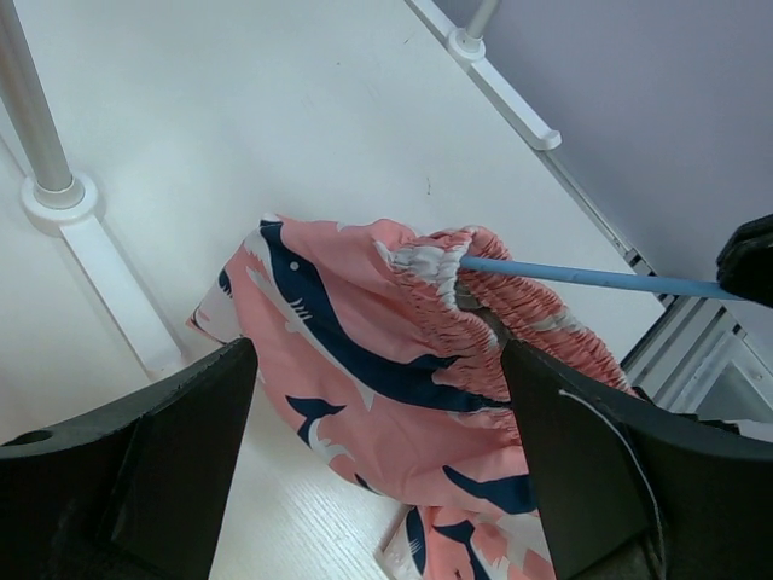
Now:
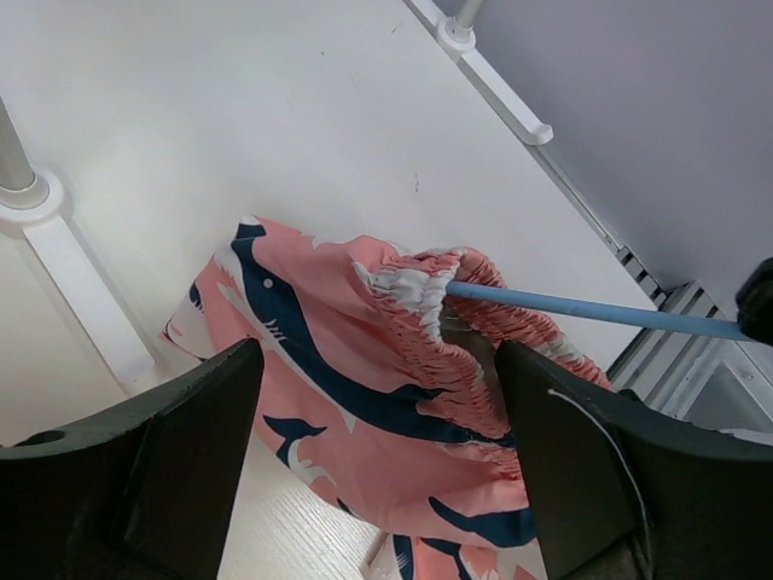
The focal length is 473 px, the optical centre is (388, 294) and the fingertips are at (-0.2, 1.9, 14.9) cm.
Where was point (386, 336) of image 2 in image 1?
[405, 309]
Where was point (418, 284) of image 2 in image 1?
[434, 259]
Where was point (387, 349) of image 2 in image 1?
[405, 322]
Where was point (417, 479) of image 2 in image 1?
[432, 448]
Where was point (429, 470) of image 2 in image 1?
[443, 440]
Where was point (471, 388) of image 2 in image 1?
[484, 352]
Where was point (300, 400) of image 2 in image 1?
[321, 379]
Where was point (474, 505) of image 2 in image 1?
[485, 471]
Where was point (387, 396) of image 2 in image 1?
[405, 367]
